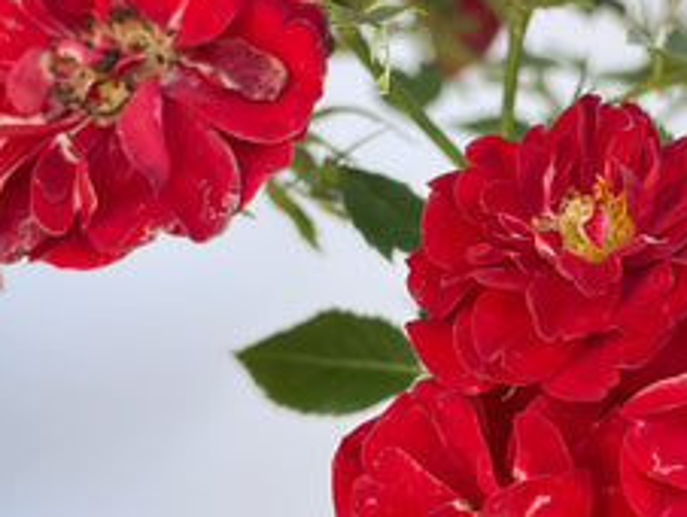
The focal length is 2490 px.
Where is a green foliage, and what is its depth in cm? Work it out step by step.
Location: (332, 363)
Opposite edges: (247, 369), (414, 360)
Size in the image = √((414 − 247)² + (369 − 360)²) = 167 px
Physical size ≈ 2.2 cm
Distance = focal length × physical size ÷ size in the image = 2490 × 2.2 ÷ 167 = 32.8 cm
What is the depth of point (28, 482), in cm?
62.9
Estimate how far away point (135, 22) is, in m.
0.305
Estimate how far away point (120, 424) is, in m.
0.627
